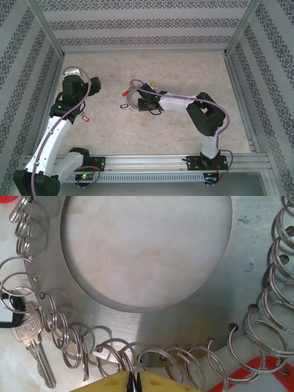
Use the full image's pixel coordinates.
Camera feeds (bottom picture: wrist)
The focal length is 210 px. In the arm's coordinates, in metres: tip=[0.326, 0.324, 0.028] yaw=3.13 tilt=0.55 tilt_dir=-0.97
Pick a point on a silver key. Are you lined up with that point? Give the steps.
Silver key: at (36, 344)
Spot straight below the gripper: (144, 370)
Offset right in the image ≈ -0.068 m
Offset up in the image ≈ 0.008 m
Image right, in the arm's axes = (cos(yaw), sin(yaw)) = (cos(3.13), sin(3.13)) = (-1.000, 0.012)
Image up, in the arm's axes = (-sin(yaw), cos(yaw)) = (-0.012, -1.000)
Move = offset right · image right + offset up · image up = -0.068 · (-1.000, 0.012) + 0.008 · (-0.012, -1.000) = (0.068, -0.009) m
Target = tip + move = (0.326, 0.324) + (0.068, -0.009) = (0.394, 0.315) m
Length of the move = √(0.068² + (-0.009)²) = 0.069 m
Lined up (within 0.02 m)? 0.069 ≥ 0.02, so no
